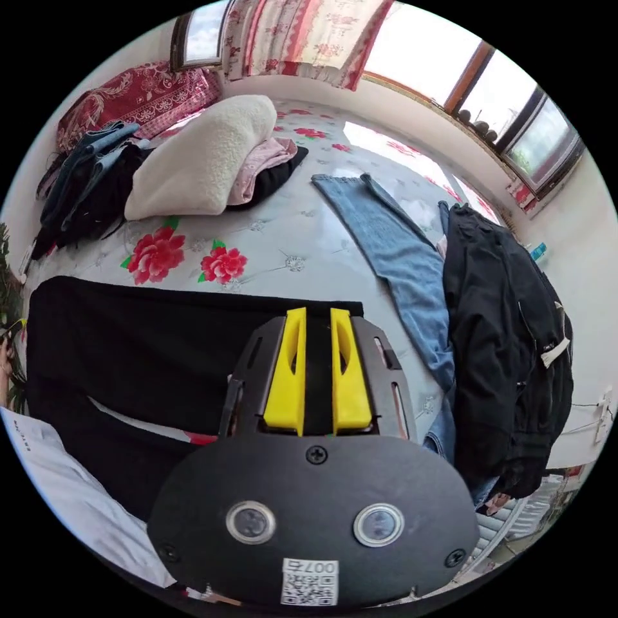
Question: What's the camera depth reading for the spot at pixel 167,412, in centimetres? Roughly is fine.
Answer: 19 cm.

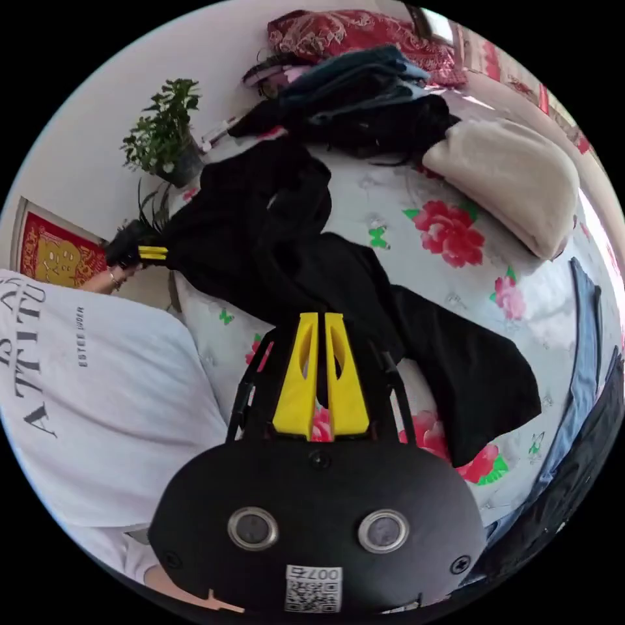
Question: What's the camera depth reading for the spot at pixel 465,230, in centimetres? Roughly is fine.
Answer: 23 cm.

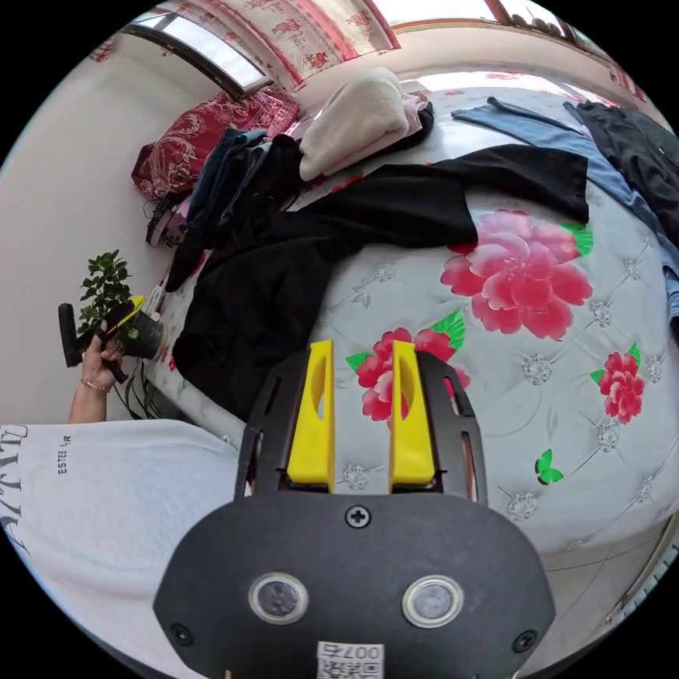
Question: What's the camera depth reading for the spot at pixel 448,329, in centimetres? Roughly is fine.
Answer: 23 cm.

